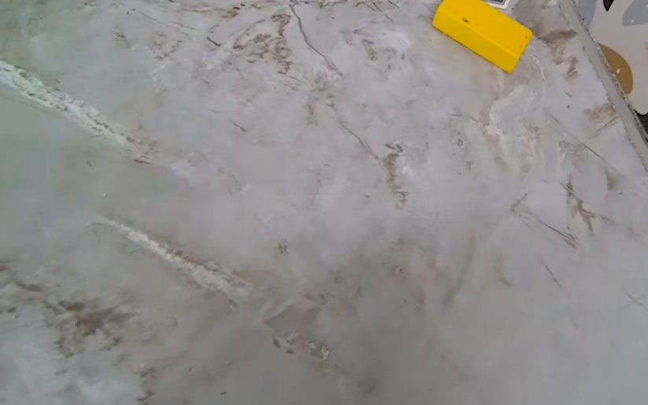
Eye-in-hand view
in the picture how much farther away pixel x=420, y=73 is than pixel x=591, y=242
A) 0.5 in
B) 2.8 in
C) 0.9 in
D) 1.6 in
D) 1.6 in
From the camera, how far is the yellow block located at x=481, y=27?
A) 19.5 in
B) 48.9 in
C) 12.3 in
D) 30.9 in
C) 12.3 in
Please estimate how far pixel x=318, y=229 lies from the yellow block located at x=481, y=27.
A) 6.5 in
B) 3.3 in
A) 6.5 in
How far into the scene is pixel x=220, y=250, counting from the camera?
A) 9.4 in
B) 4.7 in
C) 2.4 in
A) 9.4 in
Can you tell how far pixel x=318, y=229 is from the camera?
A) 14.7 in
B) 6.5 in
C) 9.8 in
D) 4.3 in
C) 9.8 in
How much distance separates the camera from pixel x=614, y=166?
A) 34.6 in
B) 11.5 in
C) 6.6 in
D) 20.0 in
B) 11.5 in
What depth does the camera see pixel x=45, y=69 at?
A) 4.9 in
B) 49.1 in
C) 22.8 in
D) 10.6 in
D) 10.6 in
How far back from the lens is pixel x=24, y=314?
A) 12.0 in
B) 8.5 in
B) 8.5 in
